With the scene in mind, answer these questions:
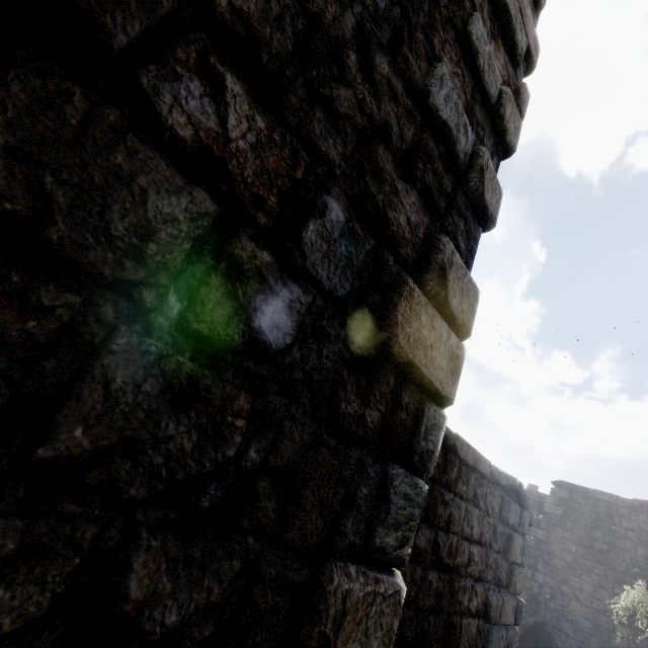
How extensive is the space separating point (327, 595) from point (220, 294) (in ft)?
3.47

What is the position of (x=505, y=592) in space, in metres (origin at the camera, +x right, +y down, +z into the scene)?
(2.81, 4.16, 5.02)

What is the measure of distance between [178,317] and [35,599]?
2.11ft

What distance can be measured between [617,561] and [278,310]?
19.7m

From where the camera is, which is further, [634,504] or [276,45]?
[634,504]

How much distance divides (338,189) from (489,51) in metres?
2.03

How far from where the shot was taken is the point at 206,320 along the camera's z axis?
910mm

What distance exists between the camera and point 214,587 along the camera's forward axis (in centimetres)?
90

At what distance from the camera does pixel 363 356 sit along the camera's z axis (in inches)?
53.1

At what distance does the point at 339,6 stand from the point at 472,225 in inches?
53.2

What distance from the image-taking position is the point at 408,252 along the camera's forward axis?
1.60m

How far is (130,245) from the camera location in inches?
31.2

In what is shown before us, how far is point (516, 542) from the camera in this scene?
527 cm

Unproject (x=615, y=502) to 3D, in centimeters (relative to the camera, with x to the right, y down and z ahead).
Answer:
(1269, 779, 1412)

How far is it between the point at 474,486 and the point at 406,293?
417 centimetres

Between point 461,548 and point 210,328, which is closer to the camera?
point 210,328

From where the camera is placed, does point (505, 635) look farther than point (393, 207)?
Yes

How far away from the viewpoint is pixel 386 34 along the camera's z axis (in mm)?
1540

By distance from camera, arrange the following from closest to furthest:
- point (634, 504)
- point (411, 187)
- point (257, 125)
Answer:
point (257, 125) < point (411, 187) < point (634, 504)

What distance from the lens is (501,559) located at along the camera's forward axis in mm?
4961

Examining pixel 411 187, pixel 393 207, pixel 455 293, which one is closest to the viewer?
pixel 393 207

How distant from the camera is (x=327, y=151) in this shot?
1.25 m

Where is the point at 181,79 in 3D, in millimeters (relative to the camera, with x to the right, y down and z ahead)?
(-391, -672, 890)
